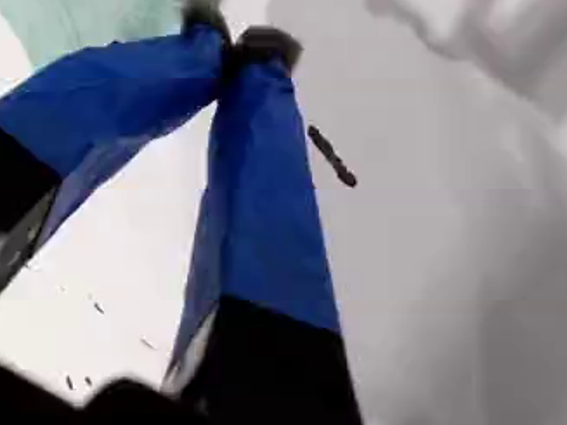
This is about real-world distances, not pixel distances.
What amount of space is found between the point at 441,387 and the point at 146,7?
4.85 inches

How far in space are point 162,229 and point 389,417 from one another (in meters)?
0.08

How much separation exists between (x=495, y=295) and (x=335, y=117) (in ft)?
0.17

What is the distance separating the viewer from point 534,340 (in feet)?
0.62

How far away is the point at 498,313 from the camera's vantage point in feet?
0.63

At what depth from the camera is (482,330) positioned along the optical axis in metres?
0.20

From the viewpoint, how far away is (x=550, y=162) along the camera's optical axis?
17.7 centimetres

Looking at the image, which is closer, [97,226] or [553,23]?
[553,23]

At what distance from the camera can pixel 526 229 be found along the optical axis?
18.4 centimetres

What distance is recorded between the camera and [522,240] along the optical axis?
18.4 cm

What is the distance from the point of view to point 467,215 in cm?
19.0

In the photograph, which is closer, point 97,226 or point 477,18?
point 477,18

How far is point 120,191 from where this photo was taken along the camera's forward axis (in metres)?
0.25

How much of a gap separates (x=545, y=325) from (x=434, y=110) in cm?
5.0

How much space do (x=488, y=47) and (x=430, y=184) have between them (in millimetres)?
33

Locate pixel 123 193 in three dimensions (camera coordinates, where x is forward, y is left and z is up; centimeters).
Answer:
(24.8, 4.7, 0.5)

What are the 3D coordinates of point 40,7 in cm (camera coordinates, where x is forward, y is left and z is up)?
(25.3, 7.5, 6.3)

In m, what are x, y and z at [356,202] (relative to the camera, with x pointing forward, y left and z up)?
(0.205, -0.017, 0.003)

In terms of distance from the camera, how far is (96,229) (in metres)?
0.26
